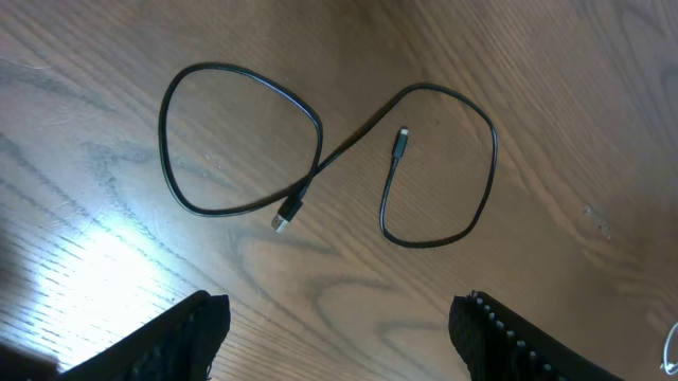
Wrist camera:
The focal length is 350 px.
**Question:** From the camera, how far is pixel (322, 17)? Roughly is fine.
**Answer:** 29 centimetres

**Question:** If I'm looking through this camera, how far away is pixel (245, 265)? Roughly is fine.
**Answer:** 30 centimetres

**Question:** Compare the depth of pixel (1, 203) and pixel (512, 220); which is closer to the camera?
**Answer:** Pixel (1, 203)

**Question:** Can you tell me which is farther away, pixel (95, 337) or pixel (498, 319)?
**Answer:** Pixel (95, 337)

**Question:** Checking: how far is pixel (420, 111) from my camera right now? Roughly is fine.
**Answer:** 34 centimetres

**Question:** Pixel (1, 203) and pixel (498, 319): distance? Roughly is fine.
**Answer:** 31 centimetres

